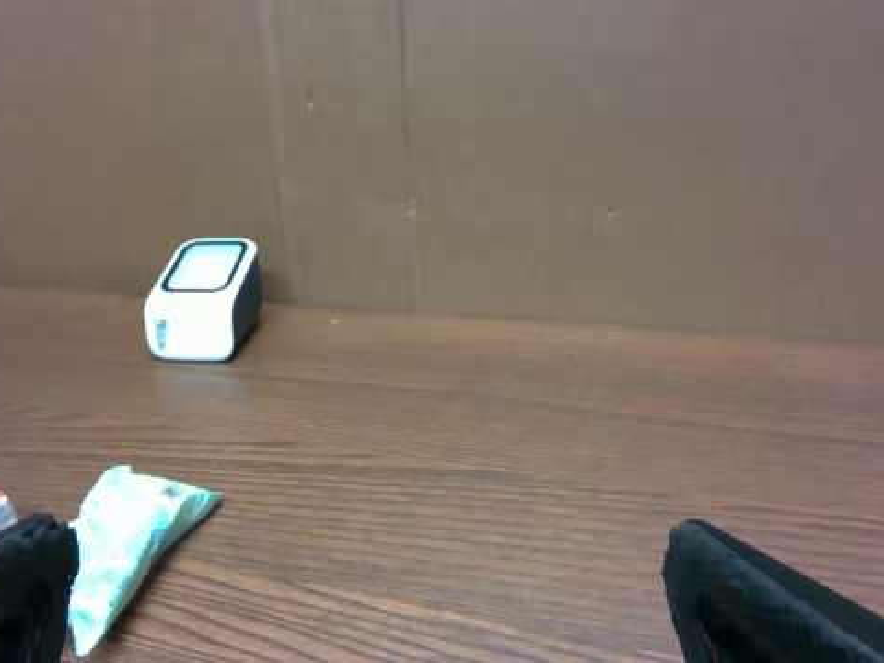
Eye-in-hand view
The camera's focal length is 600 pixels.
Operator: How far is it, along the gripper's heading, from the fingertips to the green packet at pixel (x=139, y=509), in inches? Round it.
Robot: 8 in forward.
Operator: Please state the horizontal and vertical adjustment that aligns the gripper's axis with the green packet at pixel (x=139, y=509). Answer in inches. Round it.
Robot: It's 6 in left and 7 in down.
